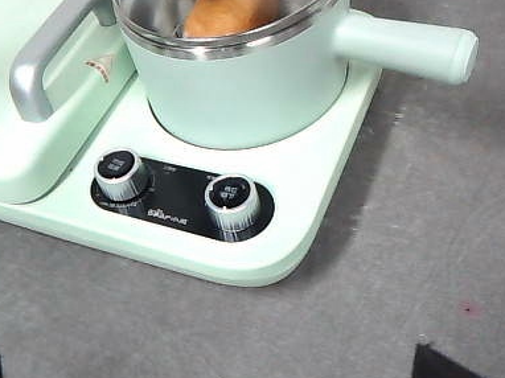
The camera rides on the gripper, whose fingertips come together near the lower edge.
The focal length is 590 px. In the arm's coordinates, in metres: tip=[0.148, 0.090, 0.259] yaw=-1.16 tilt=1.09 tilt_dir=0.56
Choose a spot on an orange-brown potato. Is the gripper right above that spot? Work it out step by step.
Orange-brown potato: at (230, 1)
Spot straight below the gripper: below the picture
Gap right in the picture: about -0.009 m
Gap up in the picture: about 0.293 m
Picture right, in the arm's axes = (cos(yaw), sin(yaw)) = (cos(-1.16), sin(-1.16)) = (0.399, -0.917)
Picture up, in the arm's axes = (-sin(yaw), cos(yaw)) = (0.917, 0.399)
Move = gap right * picture right + gap up * picture up = -0.009 * (0.399, -0.917) + 0.293 * (0.917, 0.399) = (0.265, 0.125) m
New position = tip + move = (0.148, 0.090) + (0.265, 0.125) = (0.413, 0.215) m
Length of the move = sqrt(0.265^2 + 0.125^2) = 0.293 m
Lined up (within 0.02 m)? 0.293 >= 0.02, so no
